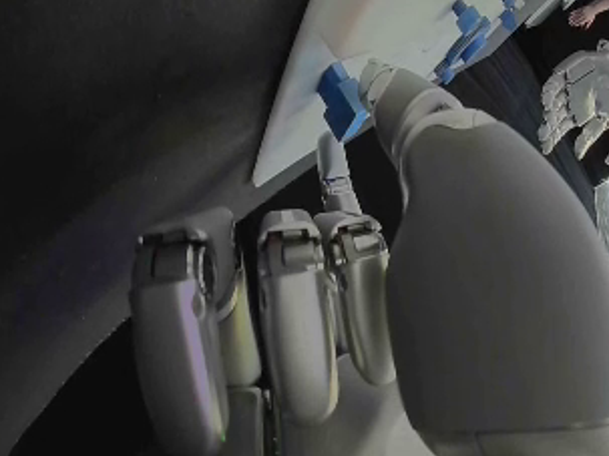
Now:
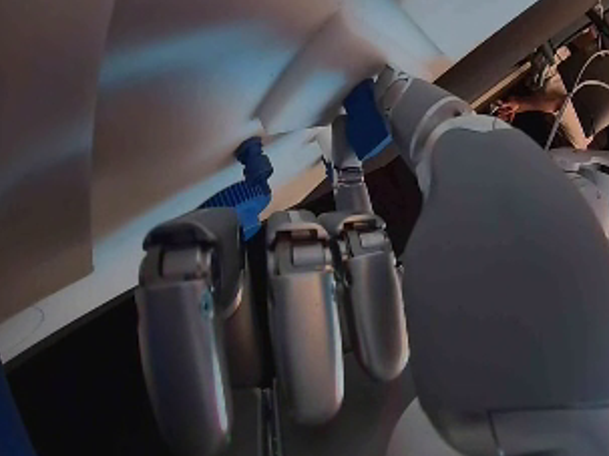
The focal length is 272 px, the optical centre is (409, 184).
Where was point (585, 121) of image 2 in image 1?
out of view
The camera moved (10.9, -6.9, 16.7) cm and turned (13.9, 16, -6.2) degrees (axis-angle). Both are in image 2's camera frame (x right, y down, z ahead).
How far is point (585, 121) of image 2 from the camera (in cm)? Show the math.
Same point in image 1: out of view, so can't triangulate
Estimated depth ≈ 117.9 cm
